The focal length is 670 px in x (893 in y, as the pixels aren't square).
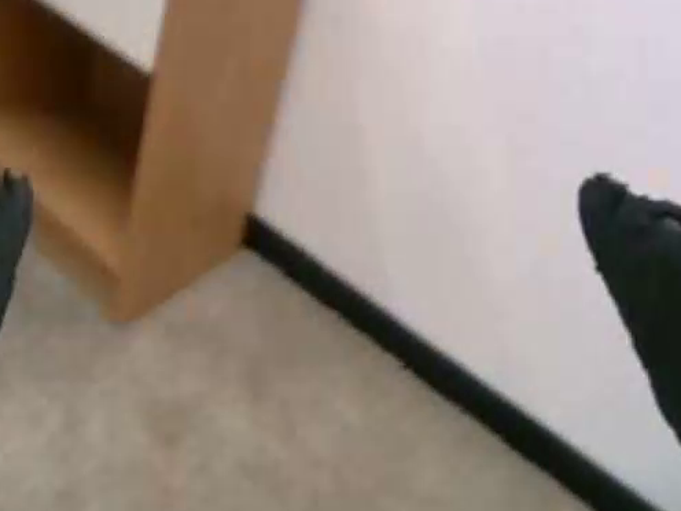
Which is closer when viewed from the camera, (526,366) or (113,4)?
(113,4)

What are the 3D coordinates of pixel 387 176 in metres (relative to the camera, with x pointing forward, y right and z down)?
(1.044, 0.069, -0.092)

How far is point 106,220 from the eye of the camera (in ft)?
3.06

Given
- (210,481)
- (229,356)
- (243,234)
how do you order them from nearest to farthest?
(210,481), (229,356), (243,234)

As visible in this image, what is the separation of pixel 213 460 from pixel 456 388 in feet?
1.36

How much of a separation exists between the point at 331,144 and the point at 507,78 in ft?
0.91

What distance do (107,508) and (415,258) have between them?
543 millimetres

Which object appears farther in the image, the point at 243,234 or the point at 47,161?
the point at 243,234

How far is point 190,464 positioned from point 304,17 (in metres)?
0.56

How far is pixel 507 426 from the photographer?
40.73 inches

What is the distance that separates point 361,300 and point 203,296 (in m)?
0.26

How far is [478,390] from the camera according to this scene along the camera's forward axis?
1.04 m

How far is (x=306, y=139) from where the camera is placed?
3.571ft

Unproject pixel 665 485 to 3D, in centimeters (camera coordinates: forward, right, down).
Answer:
(96.7, 42.6, 22.7)

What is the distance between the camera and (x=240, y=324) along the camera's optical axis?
1.00 meters

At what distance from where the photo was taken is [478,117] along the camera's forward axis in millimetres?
971

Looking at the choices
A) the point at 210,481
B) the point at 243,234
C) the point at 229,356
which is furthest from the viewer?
the point at 243,234

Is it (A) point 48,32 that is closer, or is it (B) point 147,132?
(B) point 147,132

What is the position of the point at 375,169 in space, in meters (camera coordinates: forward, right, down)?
(1.050, 0.051, -0.101)

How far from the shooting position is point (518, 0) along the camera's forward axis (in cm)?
92.0

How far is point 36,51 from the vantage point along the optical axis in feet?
3.52

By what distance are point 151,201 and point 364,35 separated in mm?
379

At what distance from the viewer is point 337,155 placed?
3.517 ft
